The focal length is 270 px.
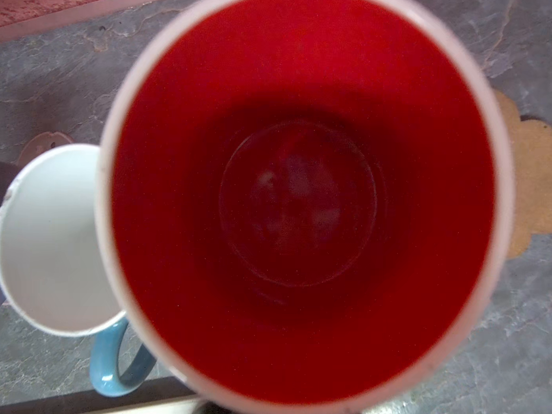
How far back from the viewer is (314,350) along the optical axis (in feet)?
0.232

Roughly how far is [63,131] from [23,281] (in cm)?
18.3

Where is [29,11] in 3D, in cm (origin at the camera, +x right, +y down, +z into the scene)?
(-25.4, -18.9, 29.1)

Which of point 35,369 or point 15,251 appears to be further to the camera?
point 35,369

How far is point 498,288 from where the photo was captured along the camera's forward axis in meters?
0.203

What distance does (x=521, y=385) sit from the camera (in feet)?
0.644

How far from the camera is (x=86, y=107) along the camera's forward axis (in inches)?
10.33

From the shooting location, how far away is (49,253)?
14.7 cm

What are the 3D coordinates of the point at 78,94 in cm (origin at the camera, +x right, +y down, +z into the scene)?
(-18.8, -10.0, 26.4)

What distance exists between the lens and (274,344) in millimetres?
73

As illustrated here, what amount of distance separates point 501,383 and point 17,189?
337 mm

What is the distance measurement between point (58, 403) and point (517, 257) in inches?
16.14

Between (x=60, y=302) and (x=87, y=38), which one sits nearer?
(x=60, y=302)

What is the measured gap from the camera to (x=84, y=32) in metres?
0.268

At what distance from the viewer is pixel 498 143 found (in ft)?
0.161

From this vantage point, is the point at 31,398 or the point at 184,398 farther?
the point at 31,398

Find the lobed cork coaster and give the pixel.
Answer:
(539, 175)

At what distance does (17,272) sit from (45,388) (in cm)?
18.8
